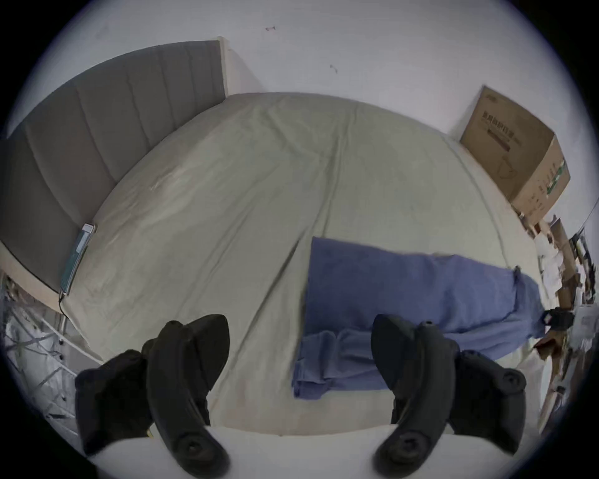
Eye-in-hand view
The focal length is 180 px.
Question: The spot at pixel column 348, row 394 or the spot at pixel column 401, row 330, farther from camera?
Answer: spot at pixel column 348, row 394

Question: nearer the camera? the spot at pixel column 248, row 358 or the spot at pixel column 197, row 339
Answer: spot at pixel column 197, row 339

Question: Give me the range from the camera to the spot at pixel column 187, row 144. Answer in m. Leave out the unit.
Answer: 0.362

